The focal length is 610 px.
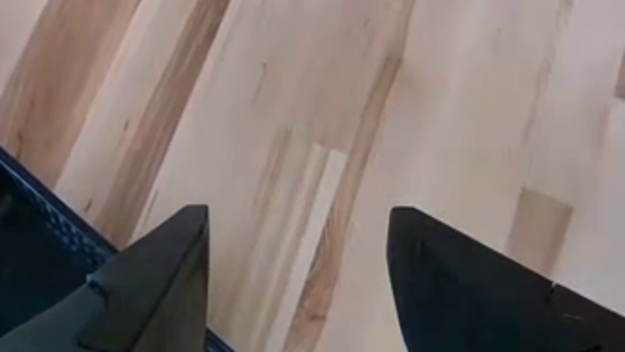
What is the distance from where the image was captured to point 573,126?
0.353 metres

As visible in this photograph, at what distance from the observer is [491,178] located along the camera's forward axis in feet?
1.112

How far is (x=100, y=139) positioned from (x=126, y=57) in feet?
0.150

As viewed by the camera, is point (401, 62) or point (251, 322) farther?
point (401, 62)

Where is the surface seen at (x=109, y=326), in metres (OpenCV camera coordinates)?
(-0.021, 0.016, 0.063)

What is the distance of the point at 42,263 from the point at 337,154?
158 mm

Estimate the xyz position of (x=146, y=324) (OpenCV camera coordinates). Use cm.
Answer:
(-1.7, 1.6, 6.3)

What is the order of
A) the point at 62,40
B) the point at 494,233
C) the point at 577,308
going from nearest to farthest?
the point at 577,308
the point at 62,40
the point at 494,233

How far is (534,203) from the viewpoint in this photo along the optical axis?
34.2cm

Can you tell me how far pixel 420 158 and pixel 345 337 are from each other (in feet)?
0.333

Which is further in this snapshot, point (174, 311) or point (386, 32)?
point (386, 32)

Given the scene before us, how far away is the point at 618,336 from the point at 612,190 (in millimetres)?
315

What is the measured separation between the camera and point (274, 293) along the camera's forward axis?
307mm

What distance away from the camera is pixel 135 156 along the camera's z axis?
30.1 cm

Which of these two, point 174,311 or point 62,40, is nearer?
point 174,311

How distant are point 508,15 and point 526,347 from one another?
321 mm

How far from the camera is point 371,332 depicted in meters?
0.315

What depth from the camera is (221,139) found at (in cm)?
31.1

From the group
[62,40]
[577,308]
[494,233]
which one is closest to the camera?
[577,308]

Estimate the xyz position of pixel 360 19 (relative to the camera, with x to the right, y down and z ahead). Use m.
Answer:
(0.026, -0.087, 0.336)

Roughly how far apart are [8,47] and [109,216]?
0.336 feet

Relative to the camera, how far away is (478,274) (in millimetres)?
81

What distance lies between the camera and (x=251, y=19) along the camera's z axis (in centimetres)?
32.4
